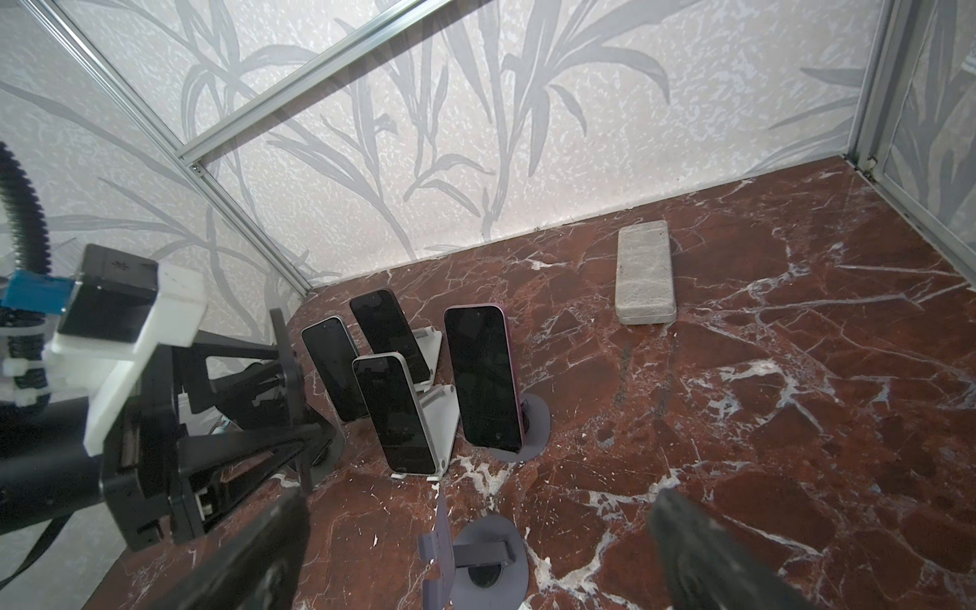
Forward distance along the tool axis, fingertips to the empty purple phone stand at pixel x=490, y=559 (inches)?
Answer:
approx. 4.8 inches
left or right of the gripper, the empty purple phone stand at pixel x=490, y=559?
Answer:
right
